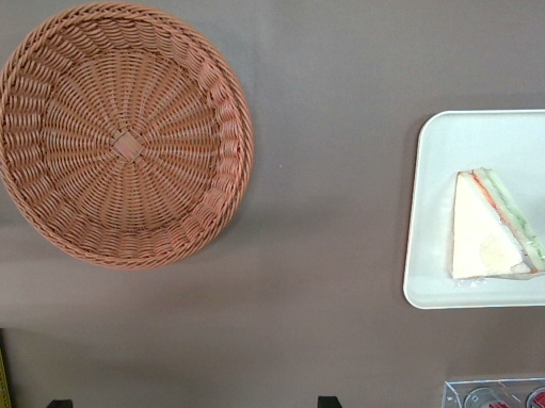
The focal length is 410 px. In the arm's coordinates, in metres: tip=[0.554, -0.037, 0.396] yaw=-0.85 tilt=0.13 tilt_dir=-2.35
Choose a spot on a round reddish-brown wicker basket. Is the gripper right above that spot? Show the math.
Round reddish-brown wicker basket: at (123, 135)
Spot straight below the gripper: (209, 208)
Offset right in the picture ≈ -0.104 m
Offset up in the picture ≈ 0.088 m
Picture right, in the arm's axes = (cos(yaw), sin(yaw)) = (cos(-0.85), sin(-0.85)) = (0.660, -0.751)
Picture up, in the arm's axes = (-sin(yaw), cos(yaw)) = (0.751, 0.660)
Move = offset right · picture right + offset up · picture up = -0.104 · (0.660, -0.751) + 0.088 · (0.751, 0.660) = (-0.003, 0.136) m
New position = tip + move = (0.554, -0.037) + (-0.003, 0.136) = (0.551, 0.099) m
Length of the move = √((-0.003)² + 0.136²) = 0.136 m
Lined up (within 0.02 m)? 0.136 ≥ 0.02, so no
